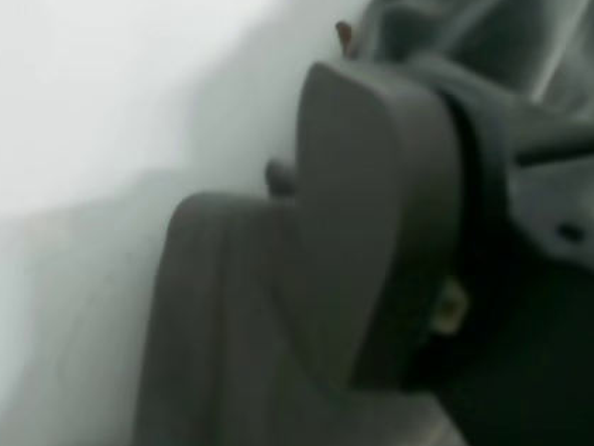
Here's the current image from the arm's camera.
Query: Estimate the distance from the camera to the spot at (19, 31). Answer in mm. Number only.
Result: 145
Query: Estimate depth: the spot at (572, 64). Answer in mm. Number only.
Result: 198
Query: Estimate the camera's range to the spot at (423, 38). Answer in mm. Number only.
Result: 171
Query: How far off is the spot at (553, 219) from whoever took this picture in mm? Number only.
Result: 85
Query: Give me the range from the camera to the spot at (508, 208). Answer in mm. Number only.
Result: 83
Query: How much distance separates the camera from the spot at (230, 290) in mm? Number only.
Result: 155
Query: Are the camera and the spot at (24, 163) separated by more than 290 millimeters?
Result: no
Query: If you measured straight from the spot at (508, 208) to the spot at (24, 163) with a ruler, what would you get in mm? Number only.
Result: 104
